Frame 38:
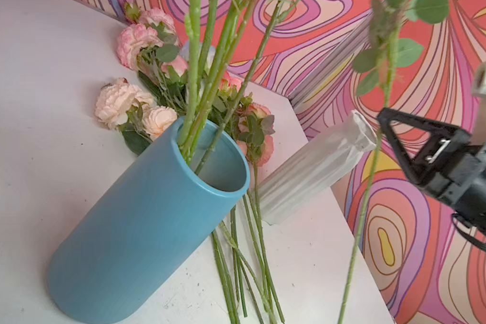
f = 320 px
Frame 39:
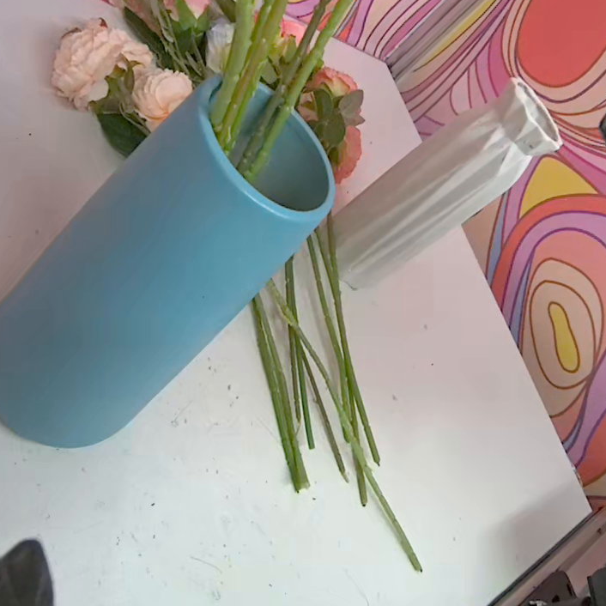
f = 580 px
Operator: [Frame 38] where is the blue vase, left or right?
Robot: left
